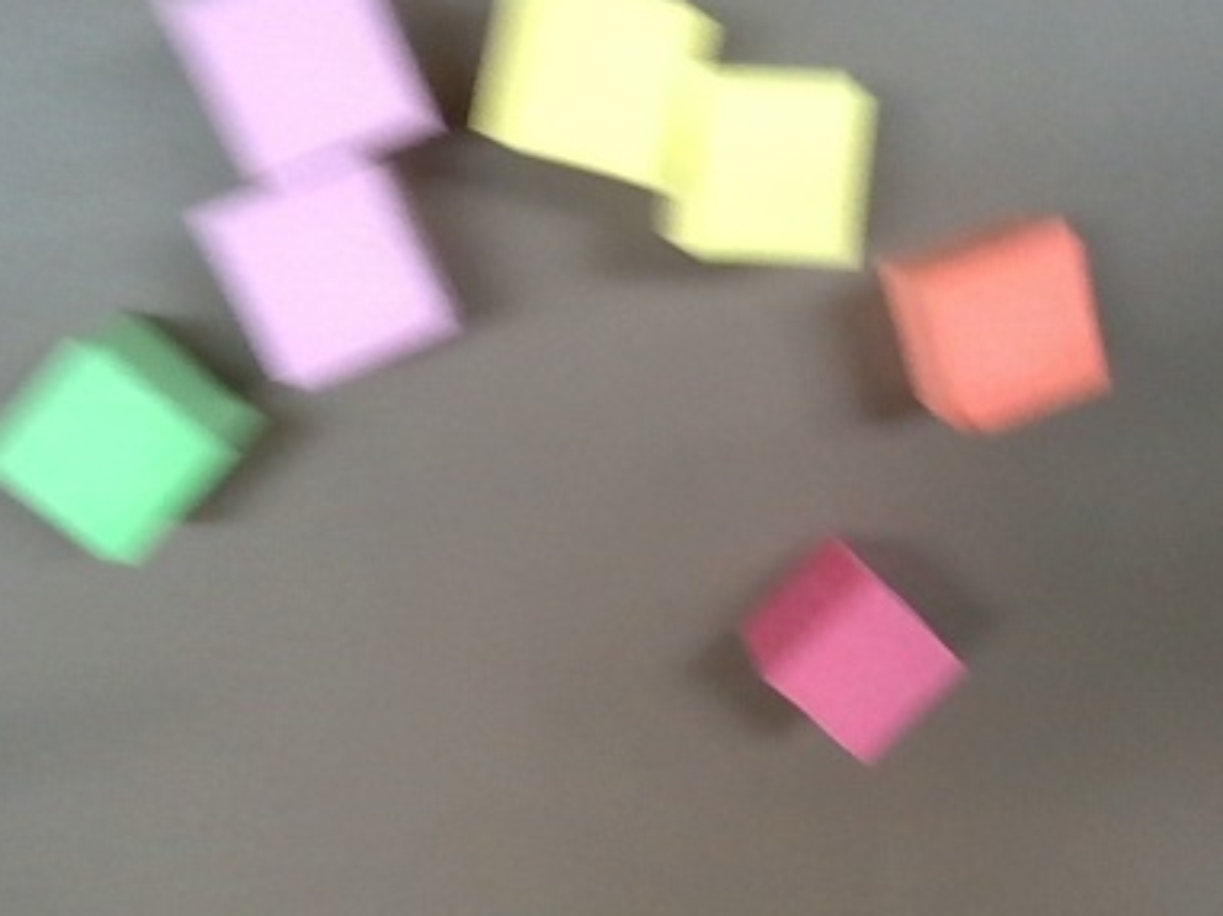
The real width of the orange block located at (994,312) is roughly 7.5 cm.
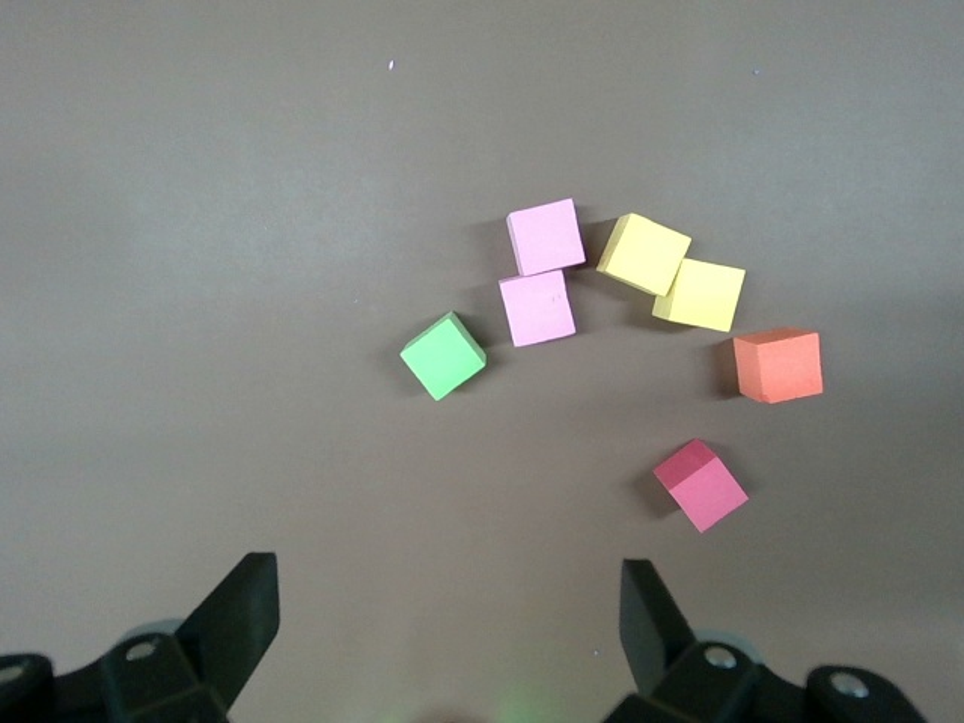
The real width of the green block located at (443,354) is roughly 6.5 cm.
